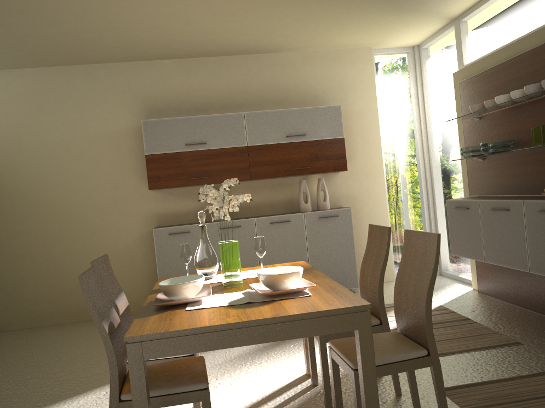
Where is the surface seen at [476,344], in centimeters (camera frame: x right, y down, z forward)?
(153, 105, 364)

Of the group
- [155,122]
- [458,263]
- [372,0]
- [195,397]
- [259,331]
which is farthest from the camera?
[458,263]

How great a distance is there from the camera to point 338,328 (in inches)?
78.9

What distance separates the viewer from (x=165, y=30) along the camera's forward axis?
15.8 ft

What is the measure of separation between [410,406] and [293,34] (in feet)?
13.1

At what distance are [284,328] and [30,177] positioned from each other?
4.68 metres

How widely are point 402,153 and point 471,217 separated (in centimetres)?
196

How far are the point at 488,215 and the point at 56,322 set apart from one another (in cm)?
479

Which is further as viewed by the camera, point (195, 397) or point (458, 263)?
point (458, 263)

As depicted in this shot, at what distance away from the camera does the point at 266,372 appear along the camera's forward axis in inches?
138

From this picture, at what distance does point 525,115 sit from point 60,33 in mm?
4287

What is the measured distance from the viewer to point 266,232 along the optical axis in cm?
563

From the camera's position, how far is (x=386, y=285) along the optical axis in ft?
19.7

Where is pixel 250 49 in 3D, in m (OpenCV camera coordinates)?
(-0.26, -1.83, 5.72)

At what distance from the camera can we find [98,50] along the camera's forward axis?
5.20 m

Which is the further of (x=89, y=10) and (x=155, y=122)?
(x=155, y=122)

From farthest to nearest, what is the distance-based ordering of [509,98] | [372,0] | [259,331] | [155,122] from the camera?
[155,122] → [372,0] → [509,98] → [259,331]

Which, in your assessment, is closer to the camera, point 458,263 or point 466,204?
point 466,204

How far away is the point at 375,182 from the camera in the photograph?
6.16 metres

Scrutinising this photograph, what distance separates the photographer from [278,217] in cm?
565

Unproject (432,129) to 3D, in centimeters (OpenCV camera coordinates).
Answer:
(204, -94, 617)

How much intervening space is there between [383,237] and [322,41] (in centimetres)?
346

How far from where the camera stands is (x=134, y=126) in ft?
18.9
